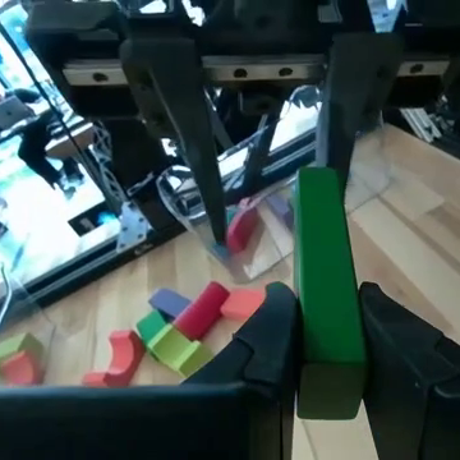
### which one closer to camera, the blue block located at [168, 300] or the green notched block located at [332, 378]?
The green notched block

